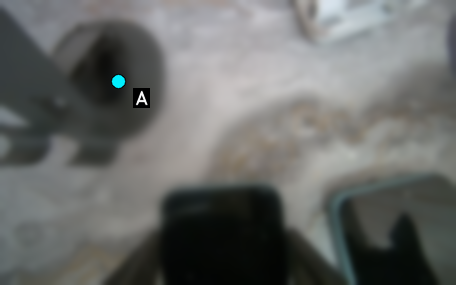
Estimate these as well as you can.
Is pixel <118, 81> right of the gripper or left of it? Left
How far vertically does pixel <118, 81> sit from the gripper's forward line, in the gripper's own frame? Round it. Up by 8 cm
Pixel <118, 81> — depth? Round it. 11 cm
